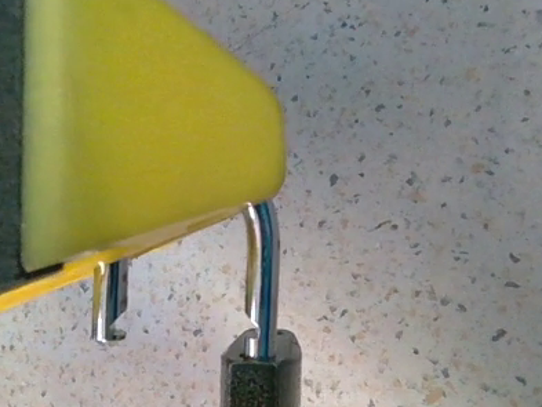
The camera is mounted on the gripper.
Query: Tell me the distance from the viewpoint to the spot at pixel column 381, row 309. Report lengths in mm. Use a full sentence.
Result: The spot at pixel column 381, row 309 is at a depth of 166mm.
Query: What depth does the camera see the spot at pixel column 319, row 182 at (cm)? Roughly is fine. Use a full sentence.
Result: From the viewpoint of this photo, the spot at pixel column 319, row 182 is 19cm away.
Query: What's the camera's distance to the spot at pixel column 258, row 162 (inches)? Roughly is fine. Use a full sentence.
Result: The distance between the lens and the spot at pixel column 258, row 162 is 3in.
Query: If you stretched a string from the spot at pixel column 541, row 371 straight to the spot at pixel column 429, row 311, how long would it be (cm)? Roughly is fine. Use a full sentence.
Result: The distance from the spot at pixel column 541, row 371 to the spot at pixel column 429, row 311 is 3cm.
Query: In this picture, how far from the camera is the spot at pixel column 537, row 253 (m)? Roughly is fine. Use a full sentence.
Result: The spot at pixel column 537, row 253 appears at a camera distance of 0.15m.
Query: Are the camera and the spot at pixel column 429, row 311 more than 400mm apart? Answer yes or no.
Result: No.
